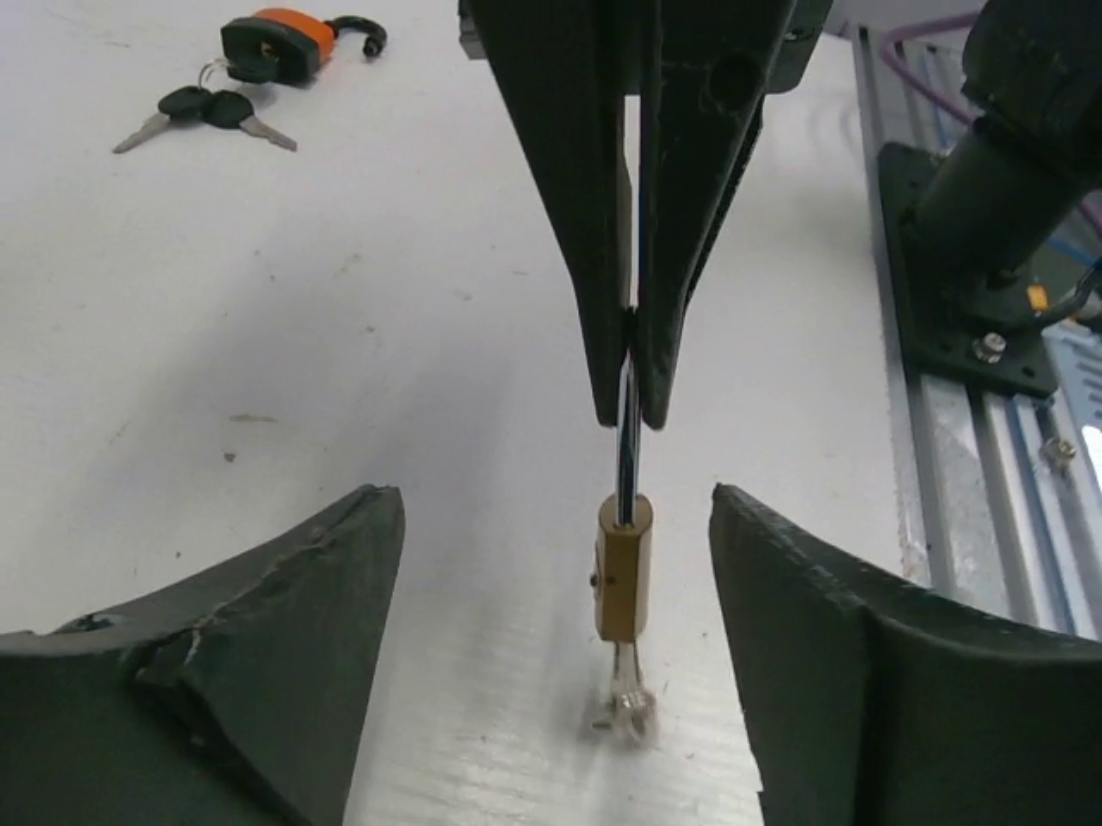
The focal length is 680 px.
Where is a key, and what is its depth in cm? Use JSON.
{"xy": [185, 104], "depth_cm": 31.5}
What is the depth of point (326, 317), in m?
0.262
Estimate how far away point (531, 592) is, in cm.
20.9
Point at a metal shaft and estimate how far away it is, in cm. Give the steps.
Pixel: (629, 425)
Edge pixels: (623, 525), (632, 362)
Size in the image = √((632 − 623)² + (525 − 362)²) = 163 px
Physical size ≈ 3.6 cm
Depth = focal length × physical size / size in the image = 680 × 3.6 / 163 = 15.0 cm
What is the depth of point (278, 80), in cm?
35.3
